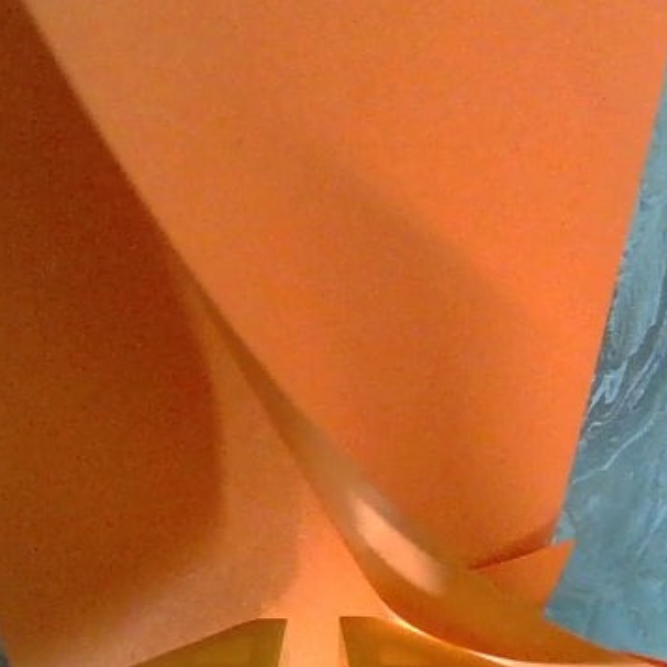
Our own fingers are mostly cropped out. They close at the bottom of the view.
Operator: How far are the pincers' tips from the orange paper at (236, 227)? Use cm.
Robot: 5.5
